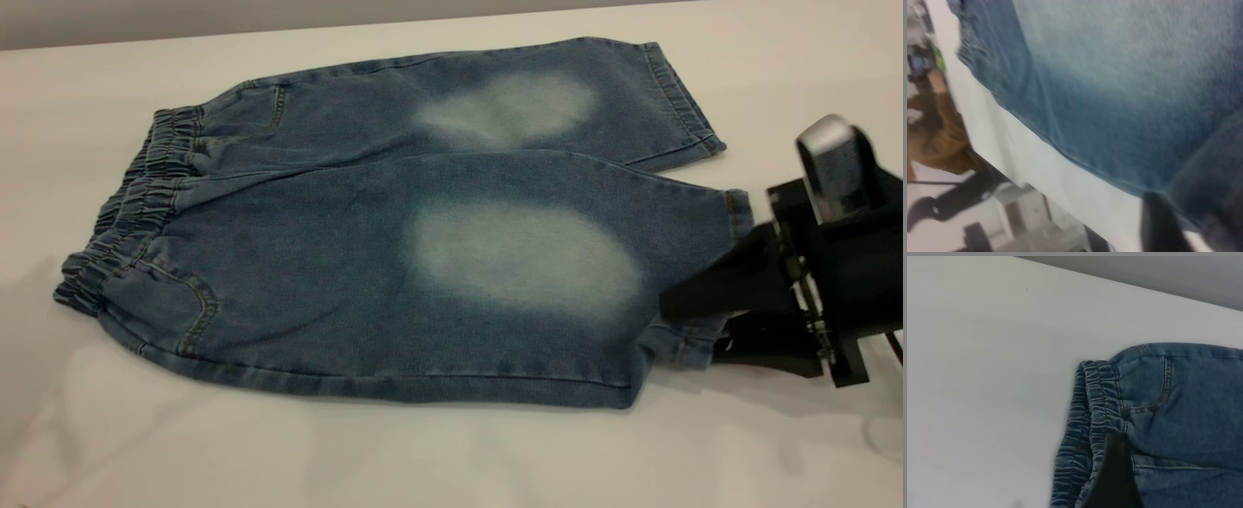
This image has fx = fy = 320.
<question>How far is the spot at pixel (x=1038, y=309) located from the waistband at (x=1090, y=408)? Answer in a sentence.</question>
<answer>The vector from the spot at pixel (x=1038, y=309) to the waistband at (x=1090, y=408) has a length of 16.5 centimeters.</answer>
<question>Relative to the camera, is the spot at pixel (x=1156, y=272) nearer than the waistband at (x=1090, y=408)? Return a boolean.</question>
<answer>false</answer>
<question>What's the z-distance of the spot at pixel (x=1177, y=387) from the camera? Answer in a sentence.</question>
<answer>Measured from the camera, the spot at pixel (x=1177, y=387) is 41.4 centimeters away.</answer>
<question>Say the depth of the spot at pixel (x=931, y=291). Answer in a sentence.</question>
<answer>In camera coordinates, the spot at pixel (x=931, y=291) has a depth of 41.4 centimeters.</answer>
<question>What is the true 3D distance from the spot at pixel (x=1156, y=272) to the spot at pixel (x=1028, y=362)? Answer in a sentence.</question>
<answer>A straight line from the spot at pixel (x=1156, y=272) to the spot at pixel (x=1028, y=362) would be 28.6 centimeters long.</answer>
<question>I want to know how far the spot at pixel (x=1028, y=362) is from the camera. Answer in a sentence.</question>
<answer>Seen from the camera, the spot at pixel (x=1028, y=362) lies at a depth of 39.5 centimeters.</answer>
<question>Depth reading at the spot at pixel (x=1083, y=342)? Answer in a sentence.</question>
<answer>The spot at pixel (x=1083, y=342) appears at a camera distance of 42.8 centimeters.</answer>
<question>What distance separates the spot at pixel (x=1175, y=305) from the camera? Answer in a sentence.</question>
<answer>Along the camera's viewing axis, the spot at pixel (x=1175, y=305) is 50.0 centimeters out.</answer>
